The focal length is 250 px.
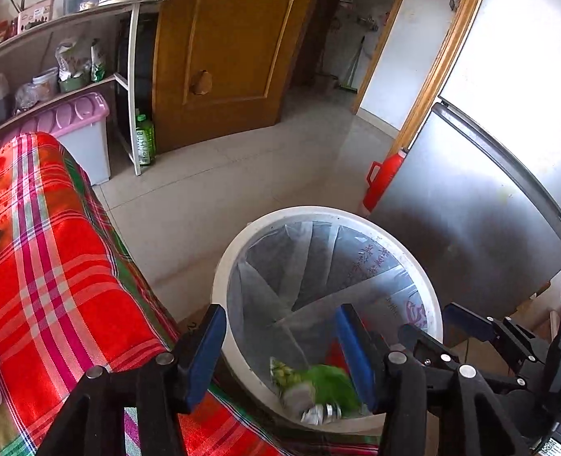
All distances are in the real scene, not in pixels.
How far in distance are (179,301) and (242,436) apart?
2.021 ft

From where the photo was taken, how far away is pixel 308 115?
1.814 m

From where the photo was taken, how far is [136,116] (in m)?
0.826

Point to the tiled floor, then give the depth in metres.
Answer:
(225, 178), 1.051 metres

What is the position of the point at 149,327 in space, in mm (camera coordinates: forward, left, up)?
(136, 84, -62)

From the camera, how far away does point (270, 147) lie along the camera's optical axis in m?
1.316

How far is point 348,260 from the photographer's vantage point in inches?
13.11

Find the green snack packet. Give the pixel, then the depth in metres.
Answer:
[319, 387], 0.143 metres

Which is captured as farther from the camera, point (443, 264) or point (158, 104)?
point (158, 104)

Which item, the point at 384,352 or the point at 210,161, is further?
the point at 210,161

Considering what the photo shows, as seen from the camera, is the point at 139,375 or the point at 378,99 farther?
the point at 378,99

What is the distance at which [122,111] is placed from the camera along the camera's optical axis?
0.902m

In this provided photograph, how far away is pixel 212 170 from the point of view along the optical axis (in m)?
1.067

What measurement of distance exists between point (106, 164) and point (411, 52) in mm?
2328

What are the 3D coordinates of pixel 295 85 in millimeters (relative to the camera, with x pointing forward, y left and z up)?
(2422, -162, 1558)

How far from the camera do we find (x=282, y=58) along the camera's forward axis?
1.145 meters

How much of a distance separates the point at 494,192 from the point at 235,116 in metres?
1.212

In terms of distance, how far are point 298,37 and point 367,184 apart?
928mm

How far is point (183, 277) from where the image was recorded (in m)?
0.702
